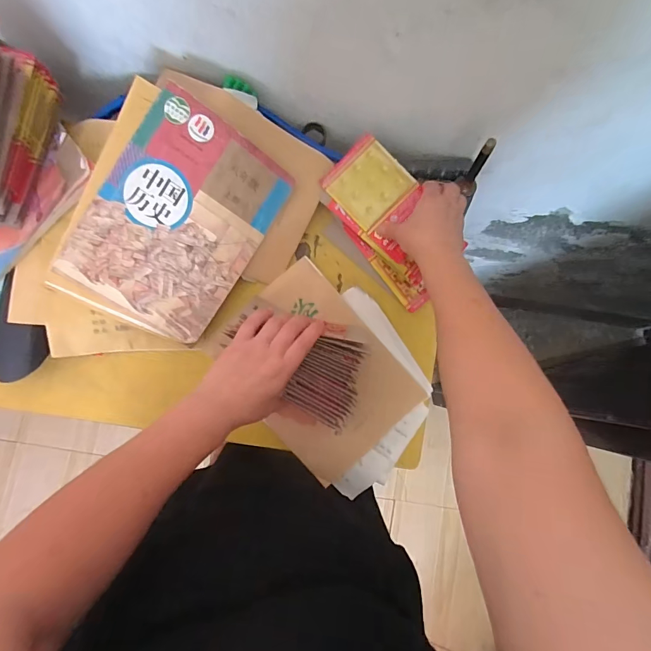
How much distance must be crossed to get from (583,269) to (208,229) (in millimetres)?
934

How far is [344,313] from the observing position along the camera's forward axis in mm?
545

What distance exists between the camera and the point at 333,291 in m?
0.54

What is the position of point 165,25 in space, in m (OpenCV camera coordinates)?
(-0.179, -0.335, 0.433)

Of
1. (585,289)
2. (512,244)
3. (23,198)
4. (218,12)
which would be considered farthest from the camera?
(585,289)

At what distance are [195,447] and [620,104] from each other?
2.004ft

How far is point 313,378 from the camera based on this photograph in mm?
450

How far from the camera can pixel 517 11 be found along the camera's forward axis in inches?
13.69

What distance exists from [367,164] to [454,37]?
0.17 m

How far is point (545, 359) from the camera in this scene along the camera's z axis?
1391 millimetres

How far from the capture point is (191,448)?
33.5 cm

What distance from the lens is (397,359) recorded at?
0.54 m

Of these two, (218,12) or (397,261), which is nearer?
(218,12)

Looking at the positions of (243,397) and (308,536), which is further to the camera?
(308,536)

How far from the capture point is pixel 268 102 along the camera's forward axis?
51.2 centimetres

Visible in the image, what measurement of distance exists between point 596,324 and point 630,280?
0.715ft

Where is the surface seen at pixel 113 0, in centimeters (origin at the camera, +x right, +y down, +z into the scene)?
(-22.1, -33.9, 40.4)

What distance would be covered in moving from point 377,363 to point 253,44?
417 mm

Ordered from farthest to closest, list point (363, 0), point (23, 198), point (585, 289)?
point (585, 289) > point (23, 198) > point (363, 0)

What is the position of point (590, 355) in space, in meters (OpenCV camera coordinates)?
(0.927, 0.105, 1.355)

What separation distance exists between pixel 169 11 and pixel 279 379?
1.351 feet

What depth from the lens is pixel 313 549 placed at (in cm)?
46.4

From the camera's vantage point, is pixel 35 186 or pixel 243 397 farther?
pixel 35 186
